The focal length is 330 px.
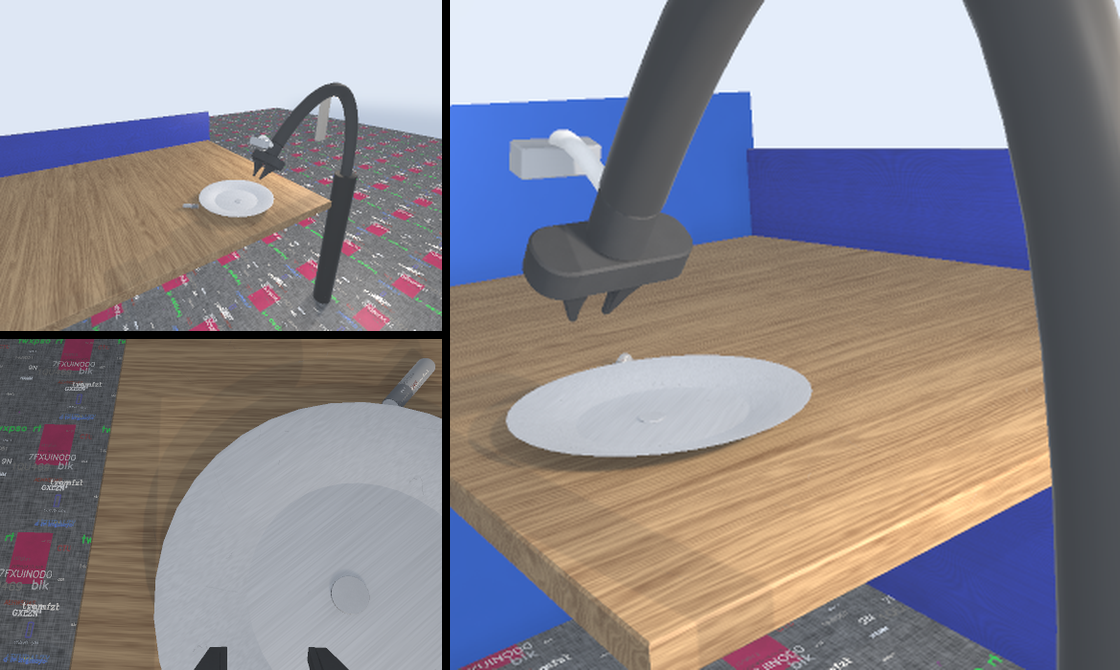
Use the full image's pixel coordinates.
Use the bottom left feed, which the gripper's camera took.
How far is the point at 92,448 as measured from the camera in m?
1.049

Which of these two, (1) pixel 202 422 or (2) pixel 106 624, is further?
(1) pixel 202 422

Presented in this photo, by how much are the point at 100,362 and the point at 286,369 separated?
1078 millimetres

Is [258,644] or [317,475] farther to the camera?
[317,475]

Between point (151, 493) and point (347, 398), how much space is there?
6.68 inches

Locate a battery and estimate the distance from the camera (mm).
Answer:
[410, 383], 246 mm

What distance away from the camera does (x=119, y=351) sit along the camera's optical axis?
1.178 metres

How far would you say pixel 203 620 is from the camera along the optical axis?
19.7 centimetres

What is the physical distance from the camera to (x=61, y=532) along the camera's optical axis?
3.146ft

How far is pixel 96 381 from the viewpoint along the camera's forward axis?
113.6cm

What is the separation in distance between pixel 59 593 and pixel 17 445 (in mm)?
505

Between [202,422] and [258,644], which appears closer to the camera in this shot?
[258,644]

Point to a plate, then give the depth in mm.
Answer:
[316, 532], 221 mm

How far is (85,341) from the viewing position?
1.198 metres

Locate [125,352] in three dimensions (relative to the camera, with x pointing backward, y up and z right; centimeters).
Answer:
(-28.4, 12.9, -8.1)

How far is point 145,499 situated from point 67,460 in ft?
2.996

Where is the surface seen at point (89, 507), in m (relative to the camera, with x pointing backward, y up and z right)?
(-0.982, -0.010, -0.387)

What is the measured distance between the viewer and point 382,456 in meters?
0.231

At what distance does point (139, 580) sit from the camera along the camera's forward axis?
219 mm
